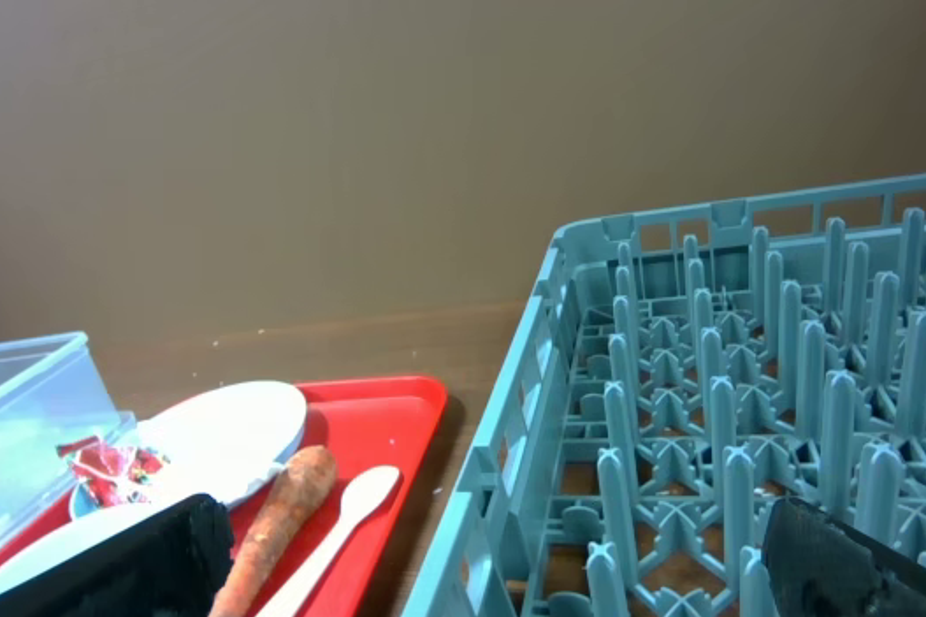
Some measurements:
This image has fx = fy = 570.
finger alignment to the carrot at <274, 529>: 13.6cm to the left, then 19.2cm down.
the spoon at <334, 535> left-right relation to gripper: Left.
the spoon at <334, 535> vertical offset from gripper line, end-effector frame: 20.6cm down.
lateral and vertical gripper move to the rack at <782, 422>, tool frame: 17.7cm to the right, then 13.6cm down.
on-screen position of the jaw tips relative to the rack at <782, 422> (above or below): Below.
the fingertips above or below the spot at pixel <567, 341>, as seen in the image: Below.
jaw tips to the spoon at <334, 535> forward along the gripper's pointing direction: 19.8cm.
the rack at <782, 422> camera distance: 35.2cm.
